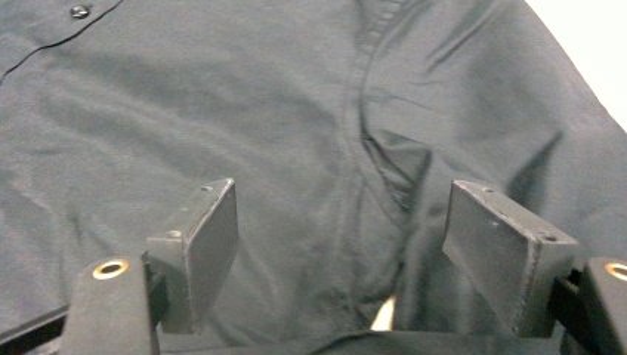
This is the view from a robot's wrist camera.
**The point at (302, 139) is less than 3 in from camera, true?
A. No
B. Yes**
A

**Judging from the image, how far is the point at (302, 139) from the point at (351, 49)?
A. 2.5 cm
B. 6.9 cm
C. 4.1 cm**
B

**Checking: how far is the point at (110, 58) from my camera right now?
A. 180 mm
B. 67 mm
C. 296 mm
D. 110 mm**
A

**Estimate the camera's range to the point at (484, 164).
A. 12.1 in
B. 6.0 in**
B

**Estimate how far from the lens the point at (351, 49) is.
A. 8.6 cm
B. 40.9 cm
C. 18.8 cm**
C

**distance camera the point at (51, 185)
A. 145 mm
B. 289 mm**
A

